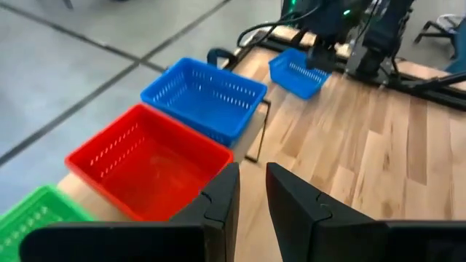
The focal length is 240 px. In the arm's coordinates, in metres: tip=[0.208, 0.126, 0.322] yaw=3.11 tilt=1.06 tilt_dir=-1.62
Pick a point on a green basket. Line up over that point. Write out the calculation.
Green basket: at (47, 207)
Spot straight below the gripper: below the picture
Error right in the picture ≈ -0.199 m
Error up in the picture ≈ 0.042 m
Picture right, in the arm's axes = (cos(yaw), sin(yaw)) = (cos(3.11), sin(3.11)) = (-1.000, 0.032)
Picture up, in the arm's axes = (-sin(yaw), cos(yaw)) = (-0.032, -1.000)
Move = error right * picture right + error up * picture up = -0.199 * (-1.000, 0.032) + 0.042 * (-0.032, -1.000) = (0.198, -0.048) m
New position = tip + move = (0.208, 0.126) + (0.198, -0.048) = (0.406, 0.078) m
Distance to move = sqrt(0.198^2 + (-0.048)^2) = 0.204 m
Lined up already (within 0.02 m)? 0.204 >= 0.02, so no
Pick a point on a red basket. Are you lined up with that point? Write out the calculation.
Red basket: at (148, 162)
Spot straight below the gripper: below the picture
Error right in the picture ≈ -0.125 m
Error up in the picture ≈ 0.126 m
Picture right, in the arm's axes = (cos(yaw), sin(yaw)) = (cos(3.11), sin(3.11)) = (-1.000, 0.032)
Picture up, in the arm's axes = (-sin(yaw), cos(yaw)) = (-0.032, -1.000)
Move = error right * picture right + error up * picture up = -0.125 * (-1.000, 0.032) + 0.126 * (-0.032, -1.000) = (0.121, -0.130) m
New position = tip + move = (0.208, 0.126) + (0.121, -0.130) = (0.329, -0.004) m
Distance to move = sqrt(0.121^2 + (-0.130)^2) = 0.178 m
Lined up (within 0.02 m)? 0.178 >= 0.02, so no
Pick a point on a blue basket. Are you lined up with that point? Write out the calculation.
Blue basket: at (209, 97)
Spot straight below the gripper: below the picture
Error right in the picture ≈ -0.049 m
Error up in the picture ≈ 0.259 m
Picture right, in the arm's axes = (cos(yaw), sin(yaw)) = (cos(3.11), sin(3.11)) = (-1.000, 0.032)
Picture up, in the arm's axes = (-sin(yaw), cos(yaw)) = (-0.032, -1.000)
Move = error right * picture right + error up * picture up = -0.049 * (-1.000, 0.032) + 0.259 * (-0.032, -1.000) = (0.041, -0.261) m
New position = tip + move = (0.208, 0.126) + (0.041, -0.261) = (0.249, -0.135) m
Distance to move = sqrt(0.041^2 + (-0.261)^2) = 0.264 m
Lined up (within 0.02 m)? 0.264 >= 0.02, so no
